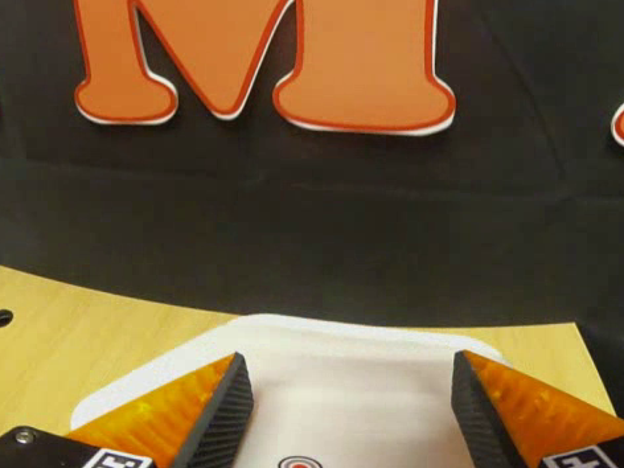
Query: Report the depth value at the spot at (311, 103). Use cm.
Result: 31.1
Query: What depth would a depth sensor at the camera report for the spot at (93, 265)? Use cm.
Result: 59.0
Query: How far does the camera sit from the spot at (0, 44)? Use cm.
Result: 30.4
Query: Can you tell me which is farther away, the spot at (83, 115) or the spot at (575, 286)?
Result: spot at (575, 286)
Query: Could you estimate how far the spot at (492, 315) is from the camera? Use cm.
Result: 52.9
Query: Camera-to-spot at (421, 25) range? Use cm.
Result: 25.0
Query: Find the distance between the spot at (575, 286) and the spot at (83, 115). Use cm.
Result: 60.8
